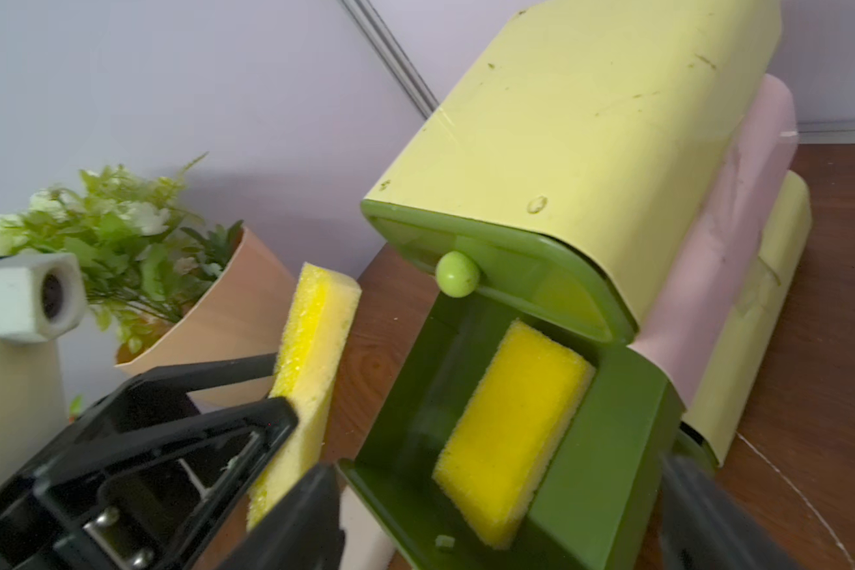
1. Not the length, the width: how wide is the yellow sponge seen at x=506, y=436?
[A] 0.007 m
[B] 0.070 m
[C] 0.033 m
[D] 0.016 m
B
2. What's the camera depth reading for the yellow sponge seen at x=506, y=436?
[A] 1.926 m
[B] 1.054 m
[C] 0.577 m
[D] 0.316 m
D
